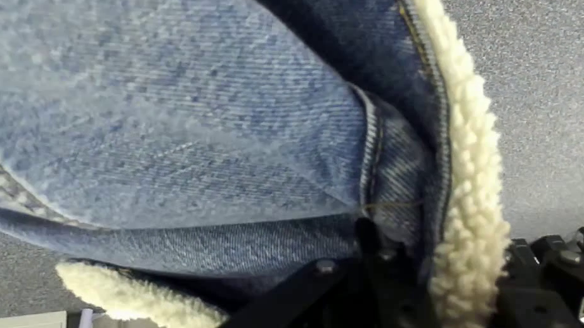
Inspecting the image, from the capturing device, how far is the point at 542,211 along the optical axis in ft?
10.82

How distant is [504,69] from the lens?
6.089 ft

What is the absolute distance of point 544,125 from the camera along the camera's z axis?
2298mm

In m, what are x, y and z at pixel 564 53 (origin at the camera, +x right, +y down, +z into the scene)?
(1.202, -0.488, 1.868)

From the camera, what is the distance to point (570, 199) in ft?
10.66

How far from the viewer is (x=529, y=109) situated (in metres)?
2.14

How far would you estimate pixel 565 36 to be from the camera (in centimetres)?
177.9

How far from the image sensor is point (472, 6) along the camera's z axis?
1542 millimetres

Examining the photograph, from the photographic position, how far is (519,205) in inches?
121.67

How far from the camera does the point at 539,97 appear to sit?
2.08m

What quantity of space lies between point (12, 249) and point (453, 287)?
7.765ft

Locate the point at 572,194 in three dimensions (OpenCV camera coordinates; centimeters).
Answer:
(212.8, 22.8, 317.2)

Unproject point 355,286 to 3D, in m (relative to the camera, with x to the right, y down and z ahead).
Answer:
(0.018, 0.034, 0.118)
